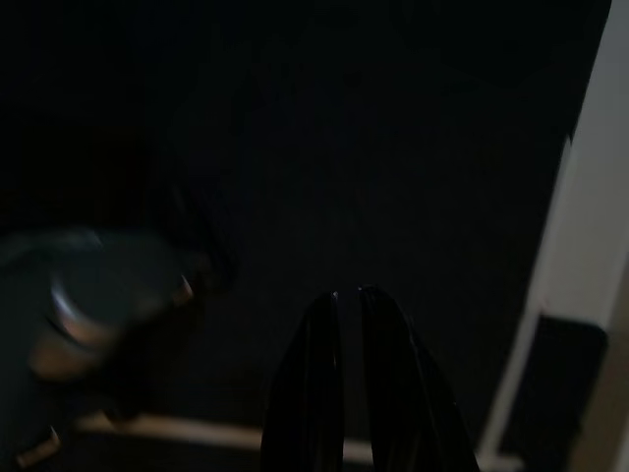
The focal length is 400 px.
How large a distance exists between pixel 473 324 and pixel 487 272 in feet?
0.278

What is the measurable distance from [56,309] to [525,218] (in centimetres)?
62.6

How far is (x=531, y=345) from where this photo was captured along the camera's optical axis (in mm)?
635

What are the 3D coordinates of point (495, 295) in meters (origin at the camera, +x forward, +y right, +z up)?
(0.631, 0.288, -0.102)

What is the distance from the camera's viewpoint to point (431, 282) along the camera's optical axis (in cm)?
62.9

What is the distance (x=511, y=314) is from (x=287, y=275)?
36.3 centimetres

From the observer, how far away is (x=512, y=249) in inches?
24.71

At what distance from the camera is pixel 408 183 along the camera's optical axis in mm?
620

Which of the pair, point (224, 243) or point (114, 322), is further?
point (224, 243)

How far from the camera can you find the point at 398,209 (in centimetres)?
62.2

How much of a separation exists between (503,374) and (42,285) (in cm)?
64.2

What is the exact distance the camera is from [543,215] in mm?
628

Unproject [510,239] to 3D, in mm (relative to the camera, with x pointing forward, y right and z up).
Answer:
(627, 309, -13)

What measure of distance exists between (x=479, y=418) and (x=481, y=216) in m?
0.327

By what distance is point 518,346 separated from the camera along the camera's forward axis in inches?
25.02

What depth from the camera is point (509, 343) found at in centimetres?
63.6

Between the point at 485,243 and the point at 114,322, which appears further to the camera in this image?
the point at 485,243

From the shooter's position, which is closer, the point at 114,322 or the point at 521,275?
the point at 114,322

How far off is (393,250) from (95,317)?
0.439m

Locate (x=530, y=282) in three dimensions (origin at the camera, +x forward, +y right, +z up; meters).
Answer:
(0.630, 0.343, -0.082)

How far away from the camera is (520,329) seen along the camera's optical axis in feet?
2.080
